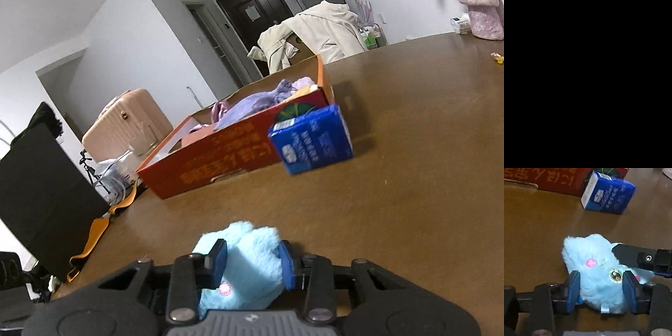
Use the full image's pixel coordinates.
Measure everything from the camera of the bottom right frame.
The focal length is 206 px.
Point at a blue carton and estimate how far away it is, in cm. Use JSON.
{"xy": [609, 196], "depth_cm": 30.7}
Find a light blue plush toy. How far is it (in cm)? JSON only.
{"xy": [592, 260], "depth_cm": 16.5}
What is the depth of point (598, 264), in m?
0.163
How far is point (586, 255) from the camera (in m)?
0.168
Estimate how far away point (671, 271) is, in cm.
13.8
